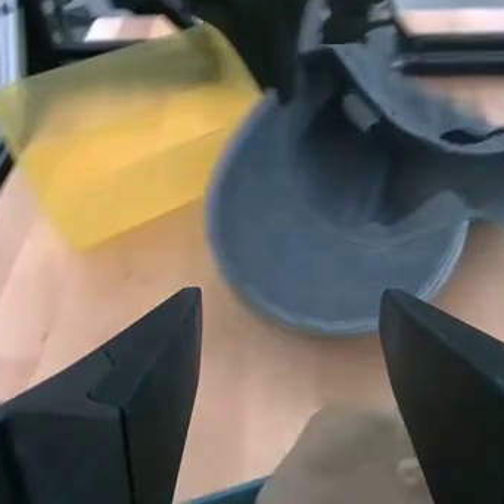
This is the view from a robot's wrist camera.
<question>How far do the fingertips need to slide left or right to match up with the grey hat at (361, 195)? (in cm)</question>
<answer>7.8 cm to the right, more or less.</answer>
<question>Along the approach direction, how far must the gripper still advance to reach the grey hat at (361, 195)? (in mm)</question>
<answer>Roughly 276 mm.</answer>
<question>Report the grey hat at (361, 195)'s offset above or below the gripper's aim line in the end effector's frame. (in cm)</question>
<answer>The gripper should go 4.9 cm down.</answer>
